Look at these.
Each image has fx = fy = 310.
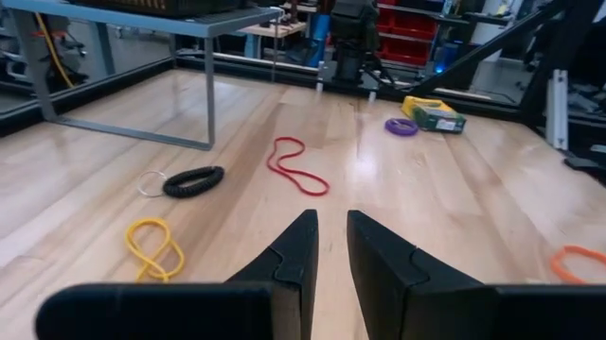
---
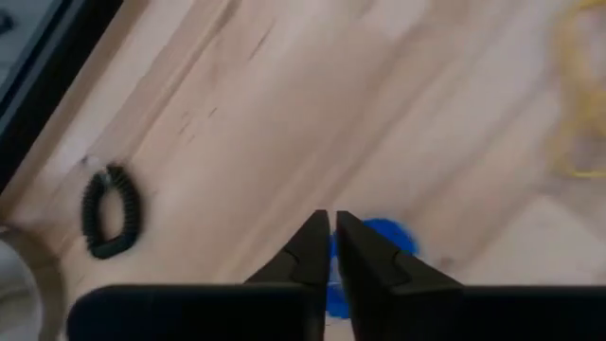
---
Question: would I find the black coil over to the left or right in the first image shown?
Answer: left

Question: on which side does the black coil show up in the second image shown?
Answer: left

